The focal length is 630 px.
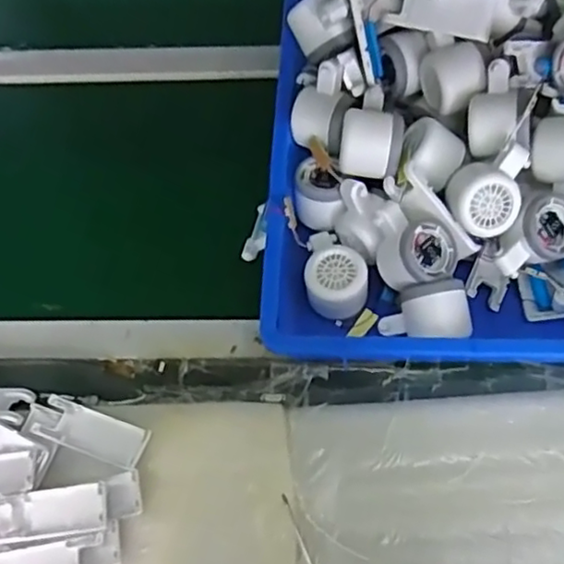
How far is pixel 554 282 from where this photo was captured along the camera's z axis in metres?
0.55

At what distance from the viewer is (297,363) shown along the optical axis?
1.957 feet

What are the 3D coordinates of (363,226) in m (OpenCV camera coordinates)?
(0.078, -0.050, 0.596)

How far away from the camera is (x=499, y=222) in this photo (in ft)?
1.79

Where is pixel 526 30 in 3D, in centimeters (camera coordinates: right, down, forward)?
(24.2, -24.4, 62.8)

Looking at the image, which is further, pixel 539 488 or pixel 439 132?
pixel 439 132

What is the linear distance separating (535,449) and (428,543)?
12.7 cm

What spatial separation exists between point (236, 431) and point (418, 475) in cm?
16.9

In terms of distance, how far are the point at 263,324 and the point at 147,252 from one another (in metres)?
0.33

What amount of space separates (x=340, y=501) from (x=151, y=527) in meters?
0.17

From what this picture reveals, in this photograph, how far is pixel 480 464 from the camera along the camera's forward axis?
52.4cm

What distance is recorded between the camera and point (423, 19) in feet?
1.98

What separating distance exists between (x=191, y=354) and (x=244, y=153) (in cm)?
31.8

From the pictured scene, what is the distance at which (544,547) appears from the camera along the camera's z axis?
0.49 meters

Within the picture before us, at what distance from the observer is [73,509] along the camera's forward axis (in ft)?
1.76

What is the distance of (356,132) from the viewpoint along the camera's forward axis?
580mm

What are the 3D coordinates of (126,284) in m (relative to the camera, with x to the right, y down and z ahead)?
(-0.193, 0.008, 0.830)

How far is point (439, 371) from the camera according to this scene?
1.890 feet

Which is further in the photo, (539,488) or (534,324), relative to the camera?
(534,324)

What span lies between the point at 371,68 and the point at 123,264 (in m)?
0.40

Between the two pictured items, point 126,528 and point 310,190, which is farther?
point 310,190
